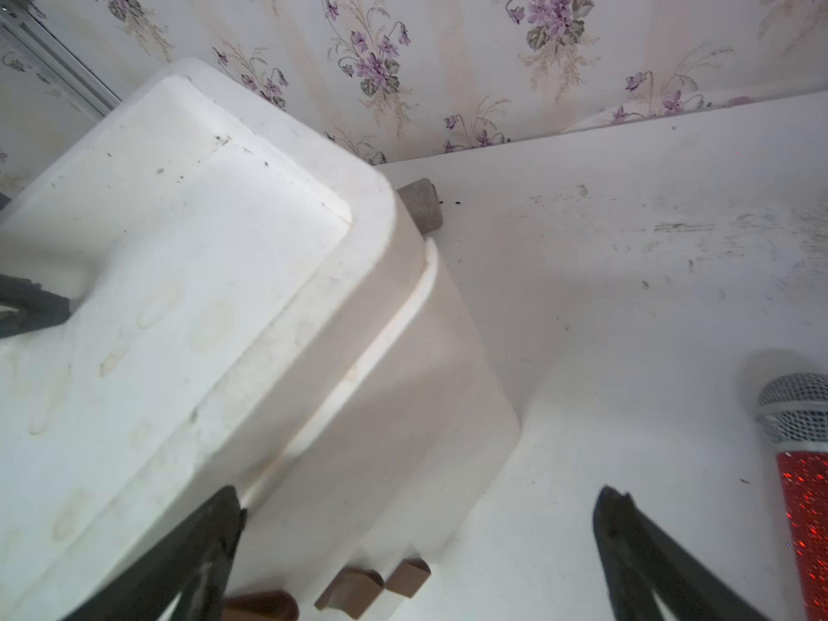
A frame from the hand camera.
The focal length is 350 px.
**Question:** Report fingertip-to-microphone range. Answer in mm. Digits only.
**Answer:** 254

